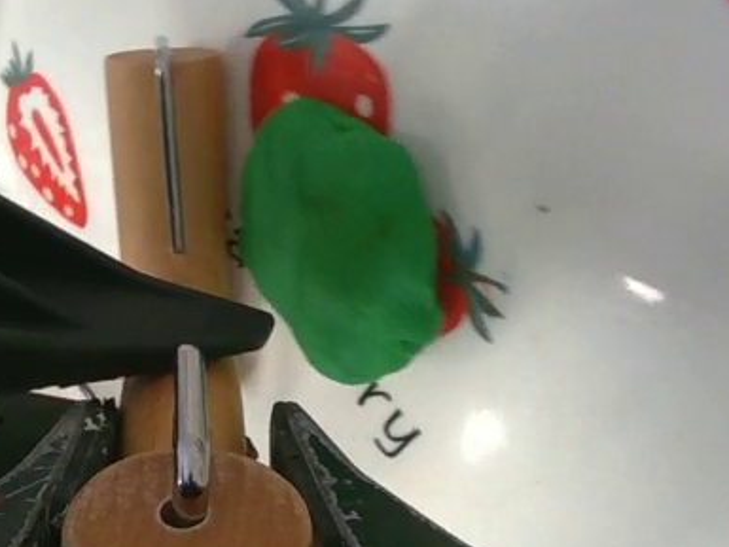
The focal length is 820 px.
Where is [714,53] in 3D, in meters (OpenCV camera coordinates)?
(0.056, -0.036, 0.148)

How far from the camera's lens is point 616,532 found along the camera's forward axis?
0.19 m

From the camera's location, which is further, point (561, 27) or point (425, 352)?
point (425, 352)

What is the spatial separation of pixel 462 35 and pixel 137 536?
126 millimetres

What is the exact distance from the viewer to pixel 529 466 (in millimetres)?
196

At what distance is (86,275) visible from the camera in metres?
0.15

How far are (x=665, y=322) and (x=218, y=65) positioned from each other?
0.400 ft

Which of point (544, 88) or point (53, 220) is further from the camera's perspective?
point (53, 220)

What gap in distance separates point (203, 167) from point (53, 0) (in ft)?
0.34

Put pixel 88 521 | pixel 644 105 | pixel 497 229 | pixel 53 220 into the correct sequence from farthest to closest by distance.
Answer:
pixel 53 220 → pixel 497 229 → pixel 644 105 → pixel 88 521

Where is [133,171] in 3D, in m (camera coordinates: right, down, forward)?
(-0.059, -0.026, 0.204)

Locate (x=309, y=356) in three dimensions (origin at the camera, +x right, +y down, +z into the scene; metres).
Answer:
(-0.015, 0.022, 0.216)

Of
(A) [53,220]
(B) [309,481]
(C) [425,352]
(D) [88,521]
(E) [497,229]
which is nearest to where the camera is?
(D) [88,521]

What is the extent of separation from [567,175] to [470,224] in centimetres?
2.5

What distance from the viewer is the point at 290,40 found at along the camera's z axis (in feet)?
0.66

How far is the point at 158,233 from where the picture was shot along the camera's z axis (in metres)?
0.20

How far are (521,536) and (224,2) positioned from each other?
6.02 inches

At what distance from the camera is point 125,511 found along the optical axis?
0.09m

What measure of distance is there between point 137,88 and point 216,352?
8.6 centimetres

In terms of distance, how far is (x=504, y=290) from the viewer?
7.33 inches

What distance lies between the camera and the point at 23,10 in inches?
10.77

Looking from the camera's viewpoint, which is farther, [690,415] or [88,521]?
[690,415]

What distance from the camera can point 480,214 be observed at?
0.18 metres
